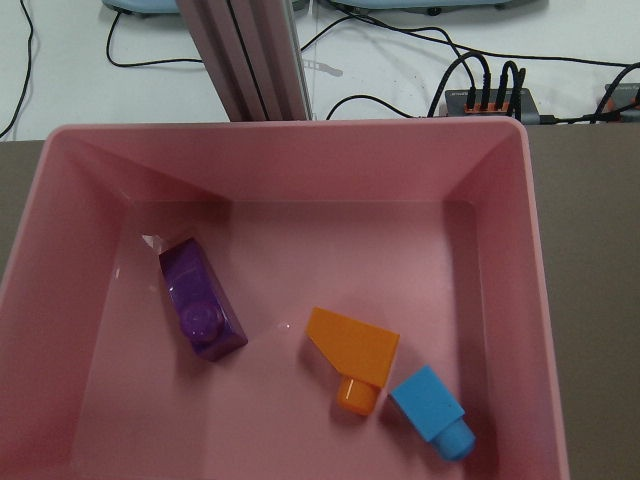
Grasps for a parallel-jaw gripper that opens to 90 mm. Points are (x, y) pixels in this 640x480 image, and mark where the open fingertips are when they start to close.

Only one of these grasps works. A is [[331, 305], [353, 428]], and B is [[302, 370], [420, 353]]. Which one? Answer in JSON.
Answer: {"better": "A", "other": "blocked"}

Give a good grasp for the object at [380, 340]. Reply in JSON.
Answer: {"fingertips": [[316, 376], [410, 335]]}

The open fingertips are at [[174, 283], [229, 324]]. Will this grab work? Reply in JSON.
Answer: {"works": false, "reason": "too_narrow"}

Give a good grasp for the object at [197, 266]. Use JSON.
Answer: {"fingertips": [[163, 310], [227, 275]]}

